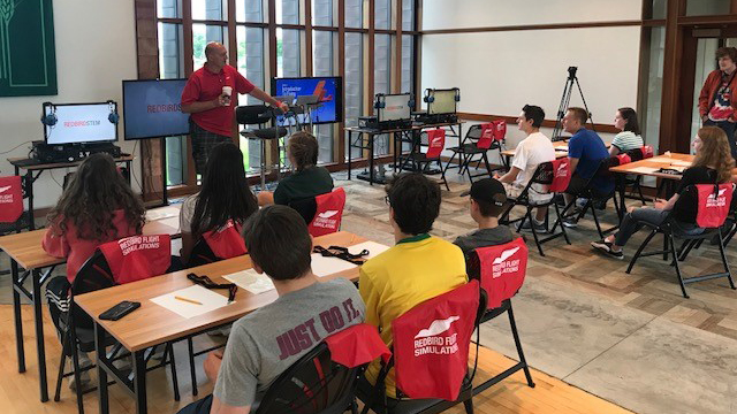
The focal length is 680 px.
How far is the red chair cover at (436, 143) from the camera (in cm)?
844.5
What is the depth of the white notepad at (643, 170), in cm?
587.1
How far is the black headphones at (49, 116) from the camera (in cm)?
600.0
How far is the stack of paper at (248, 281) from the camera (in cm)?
277.9
